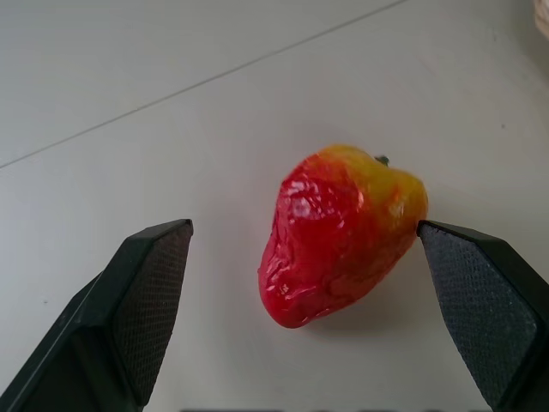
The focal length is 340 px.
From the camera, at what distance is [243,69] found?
0.207m

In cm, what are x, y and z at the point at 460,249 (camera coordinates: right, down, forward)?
(4.4, 1.0, 8.0)

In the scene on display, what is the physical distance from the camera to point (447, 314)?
0.087m

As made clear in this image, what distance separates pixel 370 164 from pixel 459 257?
3.7 centimetres

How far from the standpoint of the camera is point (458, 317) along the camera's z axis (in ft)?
0.265

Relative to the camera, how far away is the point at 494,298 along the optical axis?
0.221 ft

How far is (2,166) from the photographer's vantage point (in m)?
0.211

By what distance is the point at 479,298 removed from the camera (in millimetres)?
72

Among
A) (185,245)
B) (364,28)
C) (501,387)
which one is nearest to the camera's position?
(501,387)

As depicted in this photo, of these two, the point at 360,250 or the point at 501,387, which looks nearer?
the point at 501,387

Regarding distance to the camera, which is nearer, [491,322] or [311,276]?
[491,322]

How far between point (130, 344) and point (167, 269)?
0.071 ft

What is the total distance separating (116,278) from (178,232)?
0.029 m

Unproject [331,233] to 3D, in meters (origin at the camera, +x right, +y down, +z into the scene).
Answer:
(0.017, 0.008, 0.101)

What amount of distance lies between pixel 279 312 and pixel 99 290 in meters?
0.067

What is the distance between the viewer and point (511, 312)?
6.3 cm

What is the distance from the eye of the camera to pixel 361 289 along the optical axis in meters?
0.109

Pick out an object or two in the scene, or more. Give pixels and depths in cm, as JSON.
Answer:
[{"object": "small red-yellow fruit", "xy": [341, 234], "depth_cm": 9.9}]
